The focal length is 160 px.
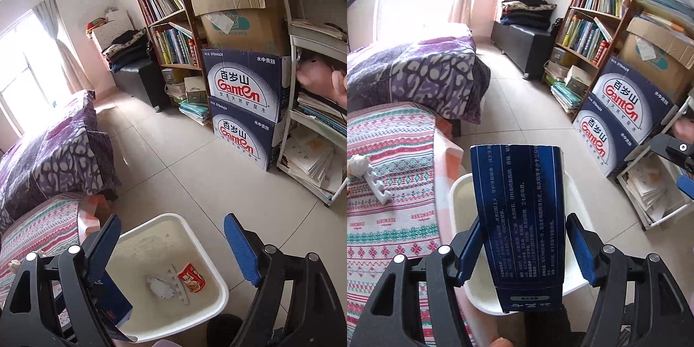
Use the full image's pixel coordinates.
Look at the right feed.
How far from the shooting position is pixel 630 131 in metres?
0.543

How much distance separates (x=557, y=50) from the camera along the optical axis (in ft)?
2.721

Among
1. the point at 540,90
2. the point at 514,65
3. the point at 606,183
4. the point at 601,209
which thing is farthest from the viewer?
the point at 514,65

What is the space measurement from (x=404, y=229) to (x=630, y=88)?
0.796 meters

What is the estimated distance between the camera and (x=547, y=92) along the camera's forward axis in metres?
1.050

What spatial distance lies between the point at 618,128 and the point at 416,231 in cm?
74.3

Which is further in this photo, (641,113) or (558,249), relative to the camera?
(641,113)

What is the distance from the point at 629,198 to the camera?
2.062ft

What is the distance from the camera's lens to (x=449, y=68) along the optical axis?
1.246ft

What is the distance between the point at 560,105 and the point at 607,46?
1.670ft

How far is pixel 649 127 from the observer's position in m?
0.461

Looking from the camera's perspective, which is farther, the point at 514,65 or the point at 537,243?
the point at 514,65

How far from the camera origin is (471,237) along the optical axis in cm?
8.8

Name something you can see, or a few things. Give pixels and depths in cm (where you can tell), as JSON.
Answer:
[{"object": "bench", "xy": [383, 214]}, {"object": "tissue ball", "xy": [357, 165]}, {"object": "white plastic strip", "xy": [377, 184]}, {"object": "blue carton", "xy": [519, 222], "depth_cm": 9.8}]

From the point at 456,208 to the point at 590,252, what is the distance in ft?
0.703

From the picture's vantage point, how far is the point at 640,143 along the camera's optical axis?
51.3cm

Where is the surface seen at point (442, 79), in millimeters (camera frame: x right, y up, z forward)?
(-230, 275, 384)

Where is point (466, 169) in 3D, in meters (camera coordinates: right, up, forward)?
(-0.194, 0.015, 0.577)
